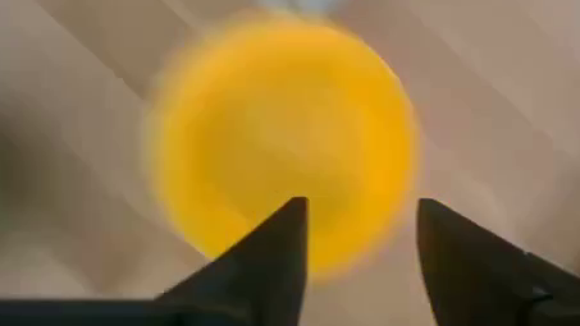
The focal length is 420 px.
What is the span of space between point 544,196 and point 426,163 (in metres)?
0.071

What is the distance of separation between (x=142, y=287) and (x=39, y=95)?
124 millimetres

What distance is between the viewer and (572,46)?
235 mm

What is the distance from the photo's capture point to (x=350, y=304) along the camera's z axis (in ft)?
0.744

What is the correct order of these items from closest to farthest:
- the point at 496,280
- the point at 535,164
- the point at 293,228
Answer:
the point at 496,280
the point at 293,228
the point at 535,164

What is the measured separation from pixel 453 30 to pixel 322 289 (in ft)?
0.556

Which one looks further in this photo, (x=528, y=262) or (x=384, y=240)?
(x=384, y=240)

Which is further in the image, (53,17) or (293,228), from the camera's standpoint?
(53,17)

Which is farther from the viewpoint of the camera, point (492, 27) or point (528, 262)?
point (492, 27)

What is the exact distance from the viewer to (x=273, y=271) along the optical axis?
0.219 feet

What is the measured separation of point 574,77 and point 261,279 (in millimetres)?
252

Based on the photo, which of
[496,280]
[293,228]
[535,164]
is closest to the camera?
[496,280]

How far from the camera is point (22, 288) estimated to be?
23.7cm

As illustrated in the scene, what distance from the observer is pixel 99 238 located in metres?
0.238

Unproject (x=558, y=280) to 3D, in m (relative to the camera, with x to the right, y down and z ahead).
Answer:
(0.042, 0.018, 0.061)

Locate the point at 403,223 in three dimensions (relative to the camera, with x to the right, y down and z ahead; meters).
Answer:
(0.064, 0.034, 0.230)

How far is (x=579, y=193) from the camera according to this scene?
225 millimetres

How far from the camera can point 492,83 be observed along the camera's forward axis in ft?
0.772

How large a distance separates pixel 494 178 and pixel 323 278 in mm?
113

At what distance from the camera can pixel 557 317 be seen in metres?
0.051

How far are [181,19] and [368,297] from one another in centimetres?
19.1

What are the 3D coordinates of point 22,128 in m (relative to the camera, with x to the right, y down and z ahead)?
(-0.149, -0.020, 0.246)

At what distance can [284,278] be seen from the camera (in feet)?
0.233
